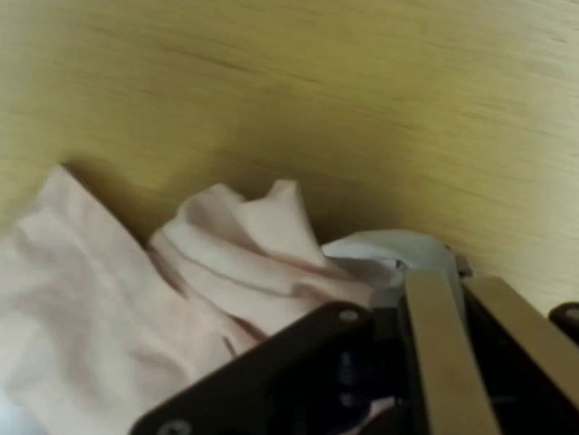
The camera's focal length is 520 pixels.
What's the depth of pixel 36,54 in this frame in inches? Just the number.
9.8
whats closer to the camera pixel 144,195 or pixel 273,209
pixel 273,209
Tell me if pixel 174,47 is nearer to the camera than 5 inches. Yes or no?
no
